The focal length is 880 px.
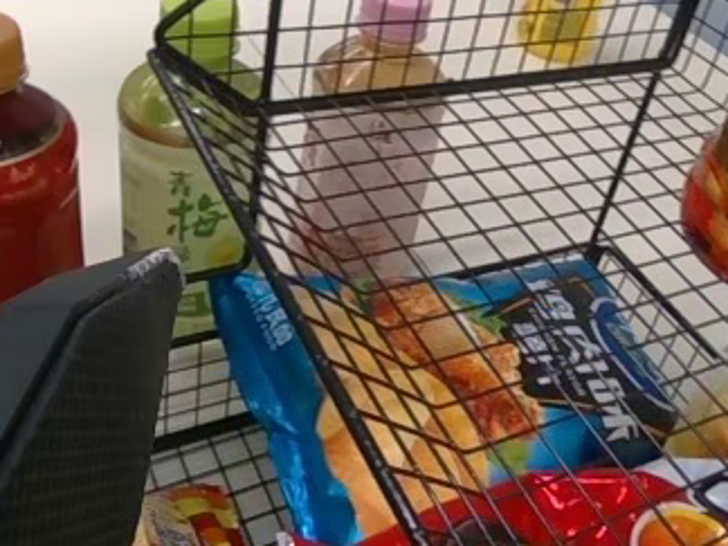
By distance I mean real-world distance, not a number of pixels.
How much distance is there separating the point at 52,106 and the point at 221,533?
159mm

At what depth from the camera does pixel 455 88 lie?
0.987ft

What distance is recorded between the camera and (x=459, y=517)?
258 millimetres

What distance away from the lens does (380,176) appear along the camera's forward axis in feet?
1.243

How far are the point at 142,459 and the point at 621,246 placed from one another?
43.3 centimetres

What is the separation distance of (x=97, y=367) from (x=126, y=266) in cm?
1.5

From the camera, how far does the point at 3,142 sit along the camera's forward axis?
0.295 meters

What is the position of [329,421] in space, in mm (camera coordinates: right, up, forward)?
(-11, -46, 285)

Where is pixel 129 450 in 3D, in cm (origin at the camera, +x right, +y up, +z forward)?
(-2.3, -1.7, 8.8)

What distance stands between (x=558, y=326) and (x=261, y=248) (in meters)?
0.164

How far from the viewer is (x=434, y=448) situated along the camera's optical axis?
27.1 centimetres

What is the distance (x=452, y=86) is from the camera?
0.301 meters

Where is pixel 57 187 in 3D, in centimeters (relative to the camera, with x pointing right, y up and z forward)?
(-10.6, 3.0, 31.1)

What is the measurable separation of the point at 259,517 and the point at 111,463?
26.3 cm

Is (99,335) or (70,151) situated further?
(70,151)

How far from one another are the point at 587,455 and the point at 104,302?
23.4 cm

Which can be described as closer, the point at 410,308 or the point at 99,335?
the point at 99,335

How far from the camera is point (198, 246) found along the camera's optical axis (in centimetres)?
35.7

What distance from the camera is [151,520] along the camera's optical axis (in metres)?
0.274

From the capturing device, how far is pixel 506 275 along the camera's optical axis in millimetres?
341
